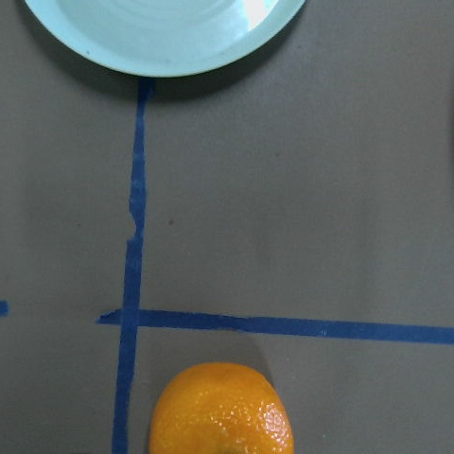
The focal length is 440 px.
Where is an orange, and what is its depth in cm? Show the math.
Location: (218, 407)
Endpoints: (155, 408), (284, 408)
Apparent size = 284 - 155 = 129 px
Real size ≈ 6.5 cm
Depth = focal length × real size / apparent size = 440 × 6.5 / 129 = 22.2 cm
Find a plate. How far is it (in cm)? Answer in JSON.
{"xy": [155, 38], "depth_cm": 26.3}
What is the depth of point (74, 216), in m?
0.263
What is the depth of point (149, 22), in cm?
26.4
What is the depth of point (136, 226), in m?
0.262
